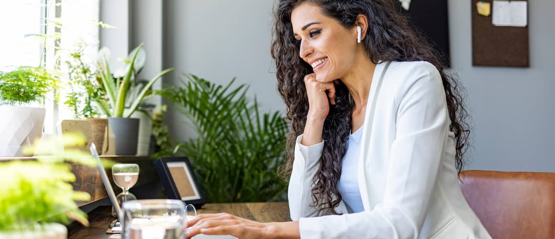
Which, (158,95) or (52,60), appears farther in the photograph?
(158,95)

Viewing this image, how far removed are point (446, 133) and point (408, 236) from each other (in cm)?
31

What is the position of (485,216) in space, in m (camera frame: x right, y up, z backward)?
(0.63, -0.29, -1.65)

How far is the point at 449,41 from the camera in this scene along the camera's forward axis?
3.92 meters

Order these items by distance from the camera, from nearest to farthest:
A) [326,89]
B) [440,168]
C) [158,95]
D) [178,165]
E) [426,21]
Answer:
[440,168] < [326,89] < [178,165] < [158,95] < [426,21]

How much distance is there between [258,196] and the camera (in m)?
3.29

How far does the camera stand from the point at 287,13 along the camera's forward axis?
6.45 feet

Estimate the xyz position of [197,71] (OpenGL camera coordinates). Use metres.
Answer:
(-0.53, 0.32, -3.60)

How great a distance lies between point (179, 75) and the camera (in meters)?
3.57

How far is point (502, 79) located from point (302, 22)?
2673mm

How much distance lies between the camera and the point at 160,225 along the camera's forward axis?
2.24 feet

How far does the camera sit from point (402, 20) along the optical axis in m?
1.85

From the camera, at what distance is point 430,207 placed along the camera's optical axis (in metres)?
1.44

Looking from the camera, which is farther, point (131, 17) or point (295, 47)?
point (131, 17)

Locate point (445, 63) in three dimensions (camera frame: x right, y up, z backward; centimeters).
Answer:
(116, 39, -379)

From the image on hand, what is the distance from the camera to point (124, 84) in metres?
2.54

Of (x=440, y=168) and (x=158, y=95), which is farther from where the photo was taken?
(x=158, y=95)

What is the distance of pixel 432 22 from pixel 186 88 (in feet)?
5.88

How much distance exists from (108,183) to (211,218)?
0.23m

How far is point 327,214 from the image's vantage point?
1.83 metres

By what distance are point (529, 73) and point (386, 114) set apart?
9.73 ft

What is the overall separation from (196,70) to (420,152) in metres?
2.48

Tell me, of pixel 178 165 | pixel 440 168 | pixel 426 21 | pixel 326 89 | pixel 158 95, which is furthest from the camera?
pixel 426 21
